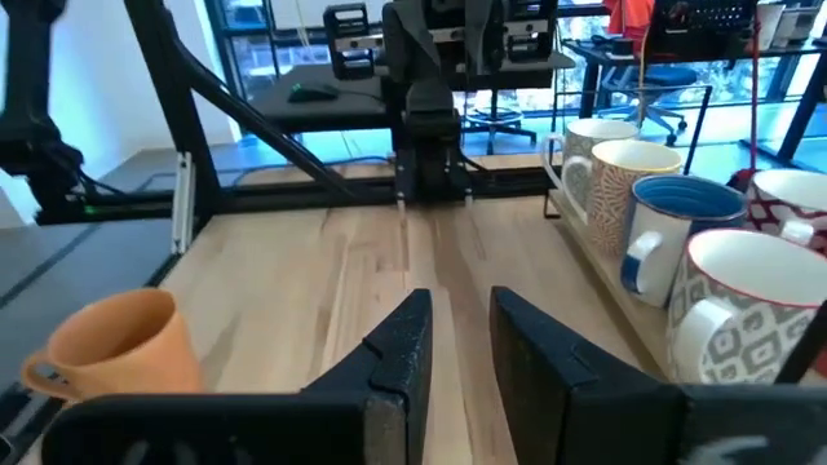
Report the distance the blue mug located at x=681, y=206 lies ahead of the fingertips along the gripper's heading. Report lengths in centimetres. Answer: 24.5 centimetres
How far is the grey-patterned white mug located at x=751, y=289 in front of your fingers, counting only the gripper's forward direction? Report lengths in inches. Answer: 5.1 inches
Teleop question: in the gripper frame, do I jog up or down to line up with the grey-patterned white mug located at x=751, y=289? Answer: down
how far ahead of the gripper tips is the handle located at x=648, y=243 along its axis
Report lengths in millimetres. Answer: 212 millimetres
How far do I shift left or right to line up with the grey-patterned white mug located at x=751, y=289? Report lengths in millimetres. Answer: right 191 millimetres
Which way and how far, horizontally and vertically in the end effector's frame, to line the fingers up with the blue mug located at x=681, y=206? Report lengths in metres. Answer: right 0.211 metres, down 0.047 metres
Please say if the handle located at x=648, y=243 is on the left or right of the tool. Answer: right
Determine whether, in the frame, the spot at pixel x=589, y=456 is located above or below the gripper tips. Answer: below
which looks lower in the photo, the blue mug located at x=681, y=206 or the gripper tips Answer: the gripper tips
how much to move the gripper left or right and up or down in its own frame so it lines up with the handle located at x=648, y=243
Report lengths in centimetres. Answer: right 16.9 centimetres, down 6.8 centimetres
